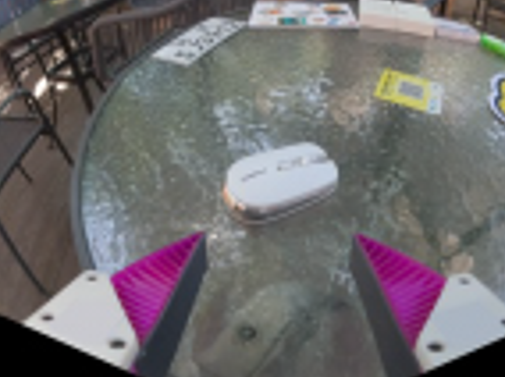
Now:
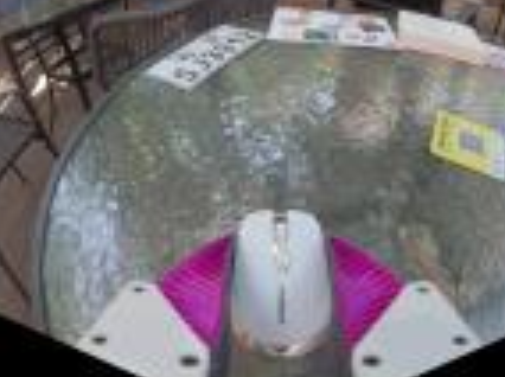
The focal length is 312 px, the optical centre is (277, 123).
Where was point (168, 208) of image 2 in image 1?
[178, 139]
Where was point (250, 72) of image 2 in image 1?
[236, 54]
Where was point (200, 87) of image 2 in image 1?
[196, 63]
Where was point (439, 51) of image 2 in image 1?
[393, 27]
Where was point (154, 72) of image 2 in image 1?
[157, 56]
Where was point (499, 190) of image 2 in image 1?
[434, 122]
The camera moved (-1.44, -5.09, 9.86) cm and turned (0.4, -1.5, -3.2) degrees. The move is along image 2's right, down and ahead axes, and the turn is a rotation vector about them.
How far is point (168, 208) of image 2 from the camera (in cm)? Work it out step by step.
In image 1: (178, 139)
Lens distortion: too large to triangulate
Depth by eye: about 22.1 cm
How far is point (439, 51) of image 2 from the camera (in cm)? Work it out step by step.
In image 1: (393, 27)
Lens distortion: too large to triangulate
Depth by eye: about 44.0 cm
